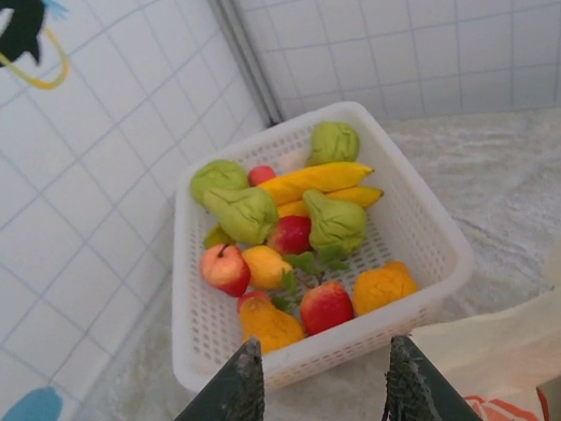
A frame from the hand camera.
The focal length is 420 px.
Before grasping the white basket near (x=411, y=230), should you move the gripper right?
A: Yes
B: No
A
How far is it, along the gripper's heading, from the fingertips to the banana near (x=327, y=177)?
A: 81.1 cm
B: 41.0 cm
B
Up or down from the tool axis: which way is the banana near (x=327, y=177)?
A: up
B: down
B
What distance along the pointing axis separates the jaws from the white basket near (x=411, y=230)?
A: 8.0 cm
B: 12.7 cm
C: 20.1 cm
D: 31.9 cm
D
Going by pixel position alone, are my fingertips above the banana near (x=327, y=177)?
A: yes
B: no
B
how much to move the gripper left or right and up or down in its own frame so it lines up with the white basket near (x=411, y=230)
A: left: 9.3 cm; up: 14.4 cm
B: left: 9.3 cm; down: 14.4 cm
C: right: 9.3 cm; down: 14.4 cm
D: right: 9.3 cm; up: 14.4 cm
C
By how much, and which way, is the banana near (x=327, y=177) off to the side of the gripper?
right: 0.6 cm
